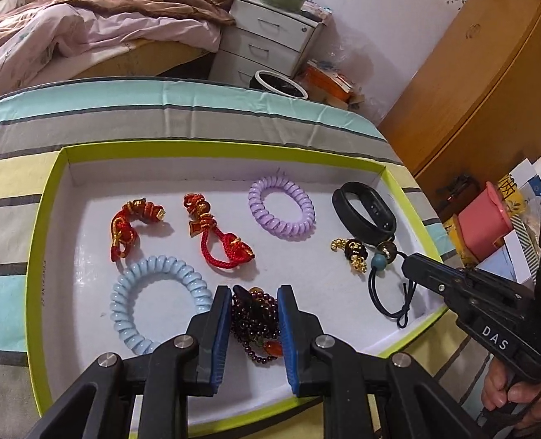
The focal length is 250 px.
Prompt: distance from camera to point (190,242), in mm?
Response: around 143 mm

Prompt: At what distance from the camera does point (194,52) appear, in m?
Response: around 0.877 m

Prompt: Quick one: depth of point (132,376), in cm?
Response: around 6.1 cm

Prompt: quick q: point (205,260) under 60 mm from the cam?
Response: no

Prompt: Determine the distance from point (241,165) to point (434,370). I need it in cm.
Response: around 23.8 cm

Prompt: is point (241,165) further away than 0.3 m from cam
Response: no

